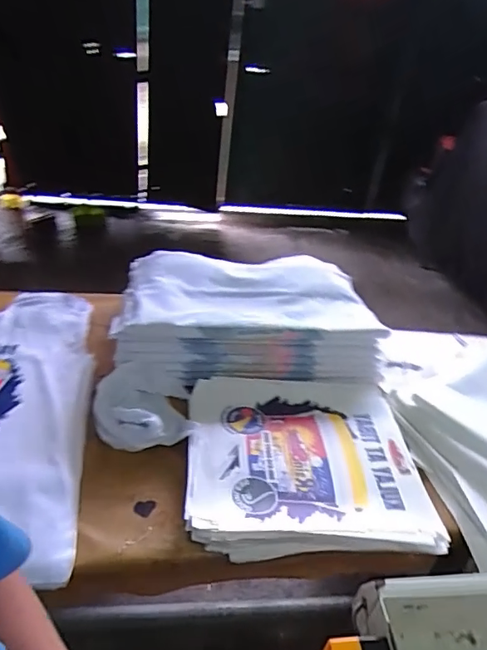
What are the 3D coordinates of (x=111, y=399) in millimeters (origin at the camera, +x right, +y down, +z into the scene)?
(-245, 138, 914)

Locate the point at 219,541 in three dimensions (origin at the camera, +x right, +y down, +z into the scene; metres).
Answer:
(-0.035, 0.321, 0.727)

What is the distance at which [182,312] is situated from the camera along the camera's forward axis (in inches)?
40.24

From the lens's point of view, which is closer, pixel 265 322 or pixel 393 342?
pixel 265 322

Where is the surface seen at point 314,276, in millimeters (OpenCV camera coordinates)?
(175, -120, 1210)

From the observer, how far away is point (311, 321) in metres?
1.05

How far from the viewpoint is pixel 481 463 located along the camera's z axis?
893 mm

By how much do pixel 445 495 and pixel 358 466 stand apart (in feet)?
0.55

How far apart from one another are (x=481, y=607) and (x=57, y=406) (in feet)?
2.50

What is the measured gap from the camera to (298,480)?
32.63 inches

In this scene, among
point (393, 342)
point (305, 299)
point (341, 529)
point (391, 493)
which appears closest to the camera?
point (341, 529)

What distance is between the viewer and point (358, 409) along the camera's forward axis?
97.0 centimetres

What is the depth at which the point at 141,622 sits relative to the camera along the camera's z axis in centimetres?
133.5

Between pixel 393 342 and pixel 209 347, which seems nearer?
pixel 209 347

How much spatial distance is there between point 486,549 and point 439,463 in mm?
162

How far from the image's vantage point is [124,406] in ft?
2.93

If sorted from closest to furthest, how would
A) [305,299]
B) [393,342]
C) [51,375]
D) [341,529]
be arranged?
[341,529], [51,375], [305,299], [393,342]

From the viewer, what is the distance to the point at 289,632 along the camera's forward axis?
1.35 meters

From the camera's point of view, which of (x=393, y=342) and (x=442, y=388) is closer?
(x=442, y=388)

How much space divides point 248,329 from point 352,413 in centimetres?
26.5

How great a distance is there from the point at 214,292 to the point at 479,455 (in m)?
0.63

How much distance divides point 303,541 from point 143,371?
0.46m

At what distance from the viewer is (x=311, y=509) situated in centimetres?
77.4
